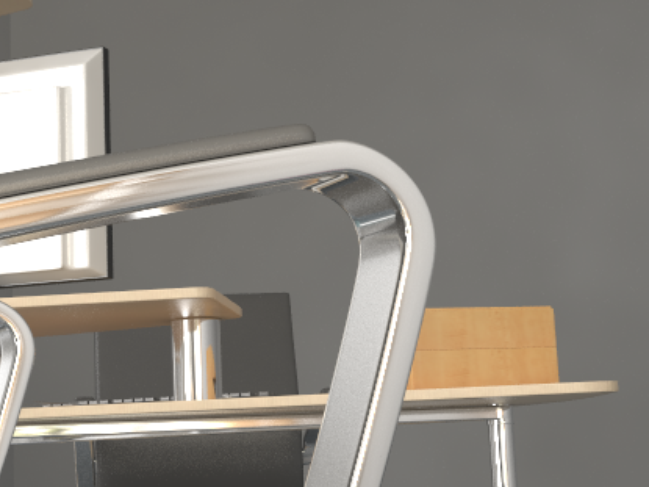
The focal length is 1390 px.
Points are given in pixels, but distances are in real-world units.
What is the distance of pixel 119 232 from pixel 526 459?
219cm

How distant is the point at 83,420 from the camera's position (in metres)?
2.12

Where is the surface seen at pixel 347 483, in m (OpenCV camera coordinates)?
(0.01, 0.10, 0.56)

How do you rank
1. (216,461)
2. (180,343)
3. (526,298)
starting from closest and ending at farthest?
(180,343), (216,461), (526,298)

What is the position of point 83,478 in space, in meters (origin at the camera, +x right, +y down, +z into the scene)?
(-0.50, 0.49, 2.90)

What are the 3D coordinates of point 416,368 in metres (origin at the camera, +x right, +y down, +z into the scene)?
(0.13, 0.18, 1.97)

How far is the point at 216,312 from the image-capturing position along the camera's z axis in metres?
2.17

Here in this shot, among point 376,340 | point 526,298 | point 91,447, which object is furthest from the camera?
point 526,298

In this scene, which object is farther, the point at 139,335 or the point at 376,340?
the point at 139,335

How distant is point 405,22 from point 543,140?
2.87 ft

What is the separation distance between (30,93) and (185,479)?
4.35ft

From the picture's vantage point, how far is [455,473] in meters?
6.39

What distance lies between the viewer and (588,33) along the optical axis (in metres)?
6.64

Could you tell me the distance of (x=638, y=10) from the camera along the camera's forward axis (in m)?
6.63

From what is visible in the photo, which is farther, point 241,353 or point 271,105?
point 271,105

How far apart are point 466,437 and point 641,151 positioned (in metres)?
1.57

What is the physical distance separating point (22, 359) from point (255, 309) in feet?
7.82

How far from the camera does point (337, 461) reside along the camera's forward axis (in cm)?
57

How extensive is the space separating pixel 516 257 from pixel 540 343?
452 centimetres

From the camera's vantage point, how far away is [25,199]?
0.50 meters

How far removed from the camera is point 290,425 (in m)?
2.18

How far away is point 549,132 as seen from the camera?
6582 millimetres

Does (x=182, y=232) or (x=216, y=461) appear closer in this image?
(x=216, y=461)
